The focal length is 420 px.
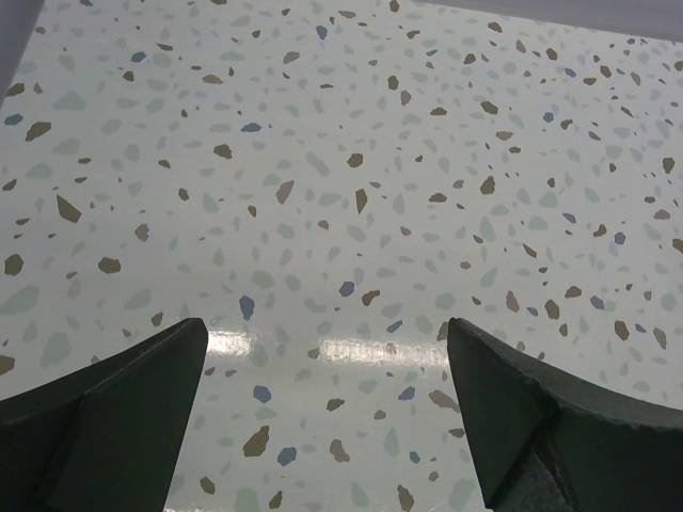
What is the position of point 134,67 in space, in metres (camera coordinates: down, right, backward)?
(-0.198, -0.220, -0.425)

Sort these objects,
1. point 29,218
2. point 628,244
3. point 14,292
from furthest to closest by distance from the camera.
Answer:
point 628,244 > point 29,218 > point 14,292

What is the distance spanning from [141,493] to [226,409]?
240 millimetres

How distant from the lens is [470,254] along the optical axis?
0.402 metres

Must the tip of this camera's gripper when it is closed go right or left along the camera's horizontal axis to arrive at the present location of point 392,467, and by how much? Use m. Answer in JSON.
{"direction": "right", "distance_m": 0.043}

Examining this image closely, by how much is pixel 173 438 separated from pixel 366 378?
24.5cm

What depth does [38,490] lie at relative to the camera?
67 millimetres

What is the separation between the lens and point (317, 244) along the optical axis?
15.14 inches

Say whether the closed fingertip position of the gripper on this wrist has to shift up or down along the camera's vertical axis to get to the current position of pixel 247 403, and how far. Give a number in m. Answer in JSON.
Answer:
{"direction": "down", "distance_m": 0.091}

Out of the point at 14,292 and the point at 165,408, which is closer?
the point at 165,408

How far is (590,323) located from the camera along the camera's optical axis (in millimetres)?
393

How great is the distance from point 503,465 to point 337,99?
41.2 cm

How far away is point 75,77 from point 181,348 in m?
0.419

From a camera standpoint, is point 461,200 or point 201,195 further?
point 461,200

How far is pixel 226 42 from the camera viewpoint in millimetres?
451

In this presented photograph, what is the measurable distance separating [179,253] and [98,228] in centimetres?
7.5

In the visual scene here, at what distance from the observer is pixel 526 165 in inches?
17.55

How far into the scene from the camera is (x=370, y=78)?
1.505 ft

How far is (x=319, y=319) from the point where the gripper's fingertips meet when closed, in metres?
0.216

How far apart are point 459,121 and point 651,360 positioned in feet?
0.998

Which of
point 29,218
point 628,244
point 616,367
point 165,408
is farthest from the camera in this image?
point 628,244

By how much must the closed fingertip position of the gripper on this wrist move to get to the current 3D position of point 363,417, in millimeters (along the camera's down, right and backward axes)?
(105, 20, -191)

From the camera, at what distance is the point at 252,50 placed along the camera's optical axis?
17.76 inches

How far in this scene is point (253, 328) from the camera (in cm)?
35.2

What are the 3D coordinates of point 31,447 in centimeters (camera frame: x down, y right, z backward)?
(3.0, -5.0, -6.5)

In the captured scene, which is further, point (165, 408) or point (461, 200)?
point (461, 200)

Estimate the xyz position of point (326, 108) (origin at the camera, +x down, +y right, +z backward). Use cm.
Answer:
(-15.9, -2.4, -43.7)
